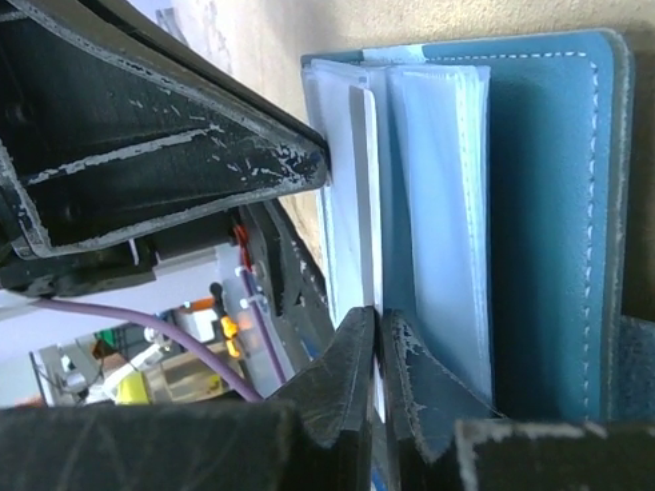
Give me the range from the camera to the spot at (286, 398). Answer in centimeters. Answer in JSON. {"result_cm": 8.6}
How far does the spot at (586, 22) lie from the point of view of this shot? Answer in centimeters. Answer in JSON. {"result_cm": 8.0}
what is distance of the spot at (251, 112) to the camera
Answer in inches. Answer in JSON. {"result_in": 6.4}
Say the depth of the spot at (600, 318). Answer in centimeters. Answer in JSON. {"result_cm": 8.3}
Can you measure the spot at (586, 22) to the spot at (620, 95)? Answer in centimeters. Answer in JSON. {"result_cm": 1.8}
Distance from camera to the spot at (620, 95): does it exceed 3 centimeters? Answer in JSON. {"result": true}
